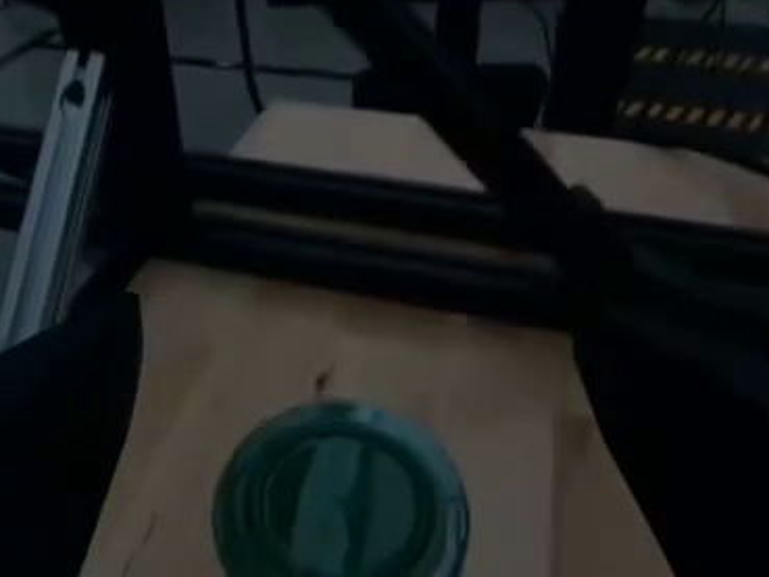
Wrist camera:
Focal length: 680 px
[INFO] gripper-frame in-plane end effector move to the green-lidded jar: 0.5 cm left; 3.3 cm down
